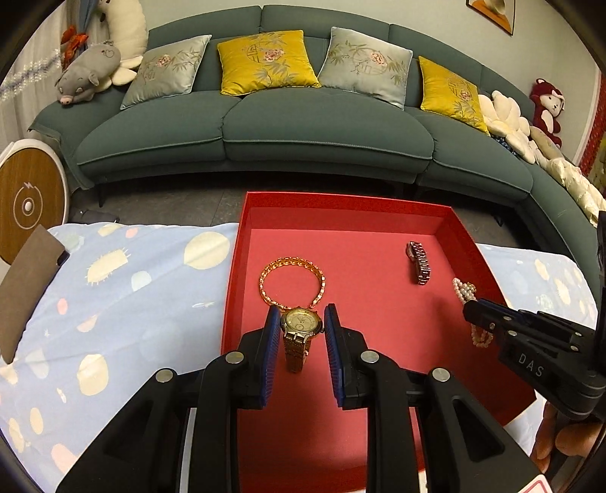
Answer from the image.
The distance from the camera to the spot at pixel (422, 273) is 21.6 cm.
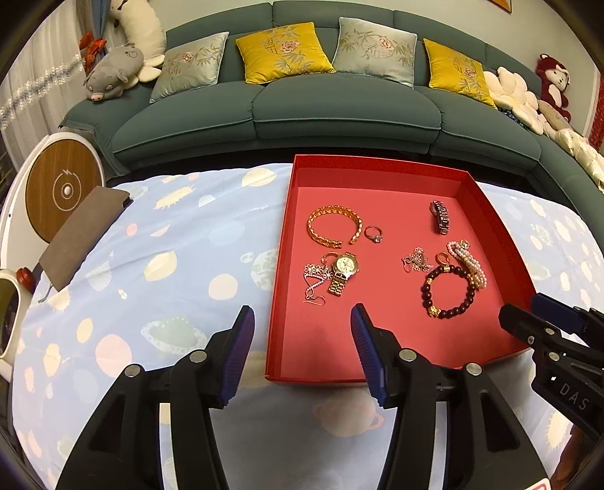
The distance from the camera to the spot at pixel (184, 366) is 6.6 cm.
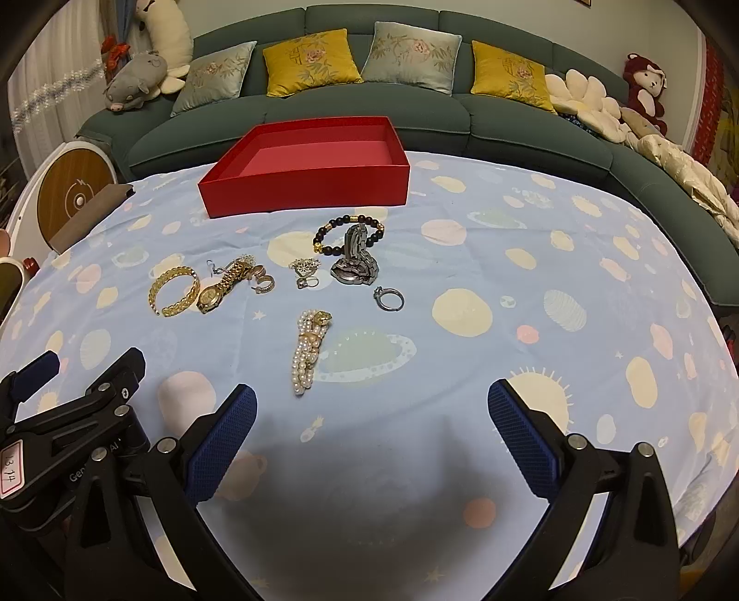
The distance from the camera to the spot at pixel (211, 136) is 79.9 cm.
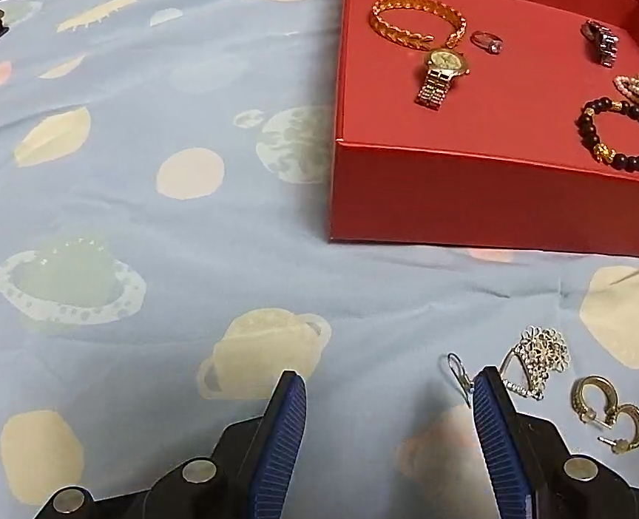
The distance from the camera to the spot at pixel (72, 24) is 25.9 cm.
